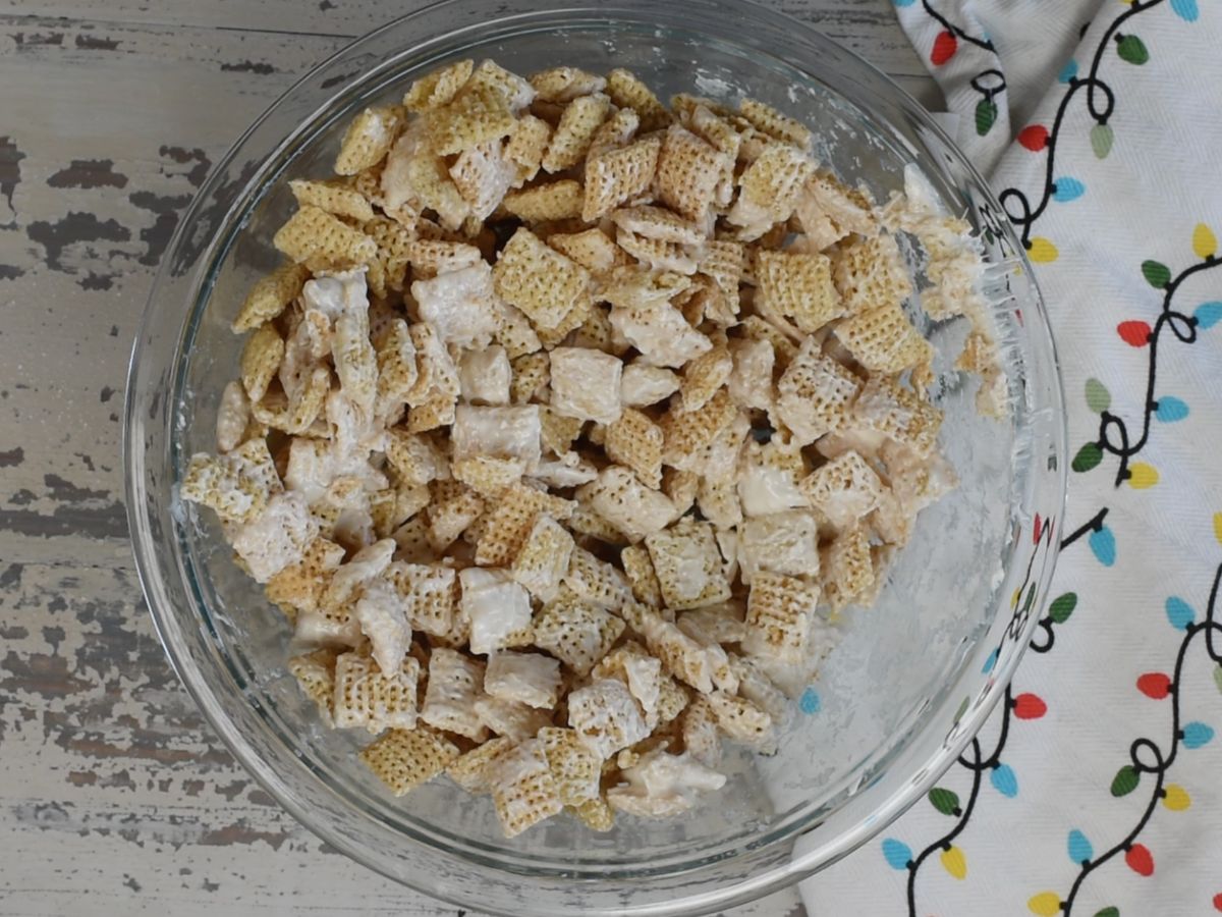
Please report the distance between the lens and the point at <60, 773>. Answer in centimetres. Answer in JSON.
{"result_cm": 53.6}
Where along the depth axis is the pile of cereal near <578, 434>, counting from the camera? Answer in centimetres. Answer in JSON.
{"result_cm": 49.2}
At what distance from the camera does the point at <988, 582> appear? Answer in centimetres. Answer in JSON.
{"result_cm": 48.8}
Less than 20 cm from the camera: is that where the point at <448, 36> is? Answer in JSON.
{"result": false}
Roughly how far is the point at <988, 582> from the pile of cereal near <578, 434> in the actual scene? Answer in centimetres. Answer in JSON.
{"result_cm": 11.9}
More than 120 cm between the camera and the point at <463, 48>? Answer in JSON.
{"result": false}
